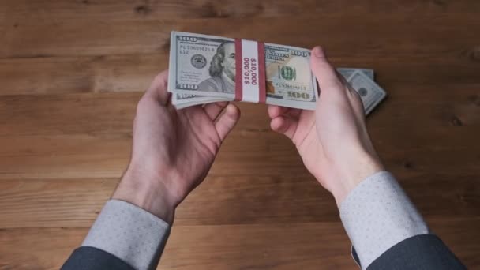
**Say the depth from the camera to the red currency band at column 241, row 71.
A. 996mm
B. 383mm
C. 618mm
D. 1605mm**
C. 618mm

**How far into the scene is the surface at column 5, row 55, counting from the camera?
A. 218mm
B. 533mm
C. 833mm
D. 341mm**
C. 833mm

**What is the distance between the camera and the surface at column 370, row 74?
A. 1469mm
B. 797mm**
B. 797mm

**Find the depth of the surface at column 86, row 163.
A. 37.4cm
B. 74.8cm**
B. 74.8cm

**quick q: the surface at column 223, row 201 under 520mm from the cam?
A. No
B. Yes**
A. No

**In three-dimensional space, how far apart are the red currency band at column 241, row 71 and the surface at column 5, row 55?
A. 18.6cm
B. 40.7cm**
B. 40.7cm

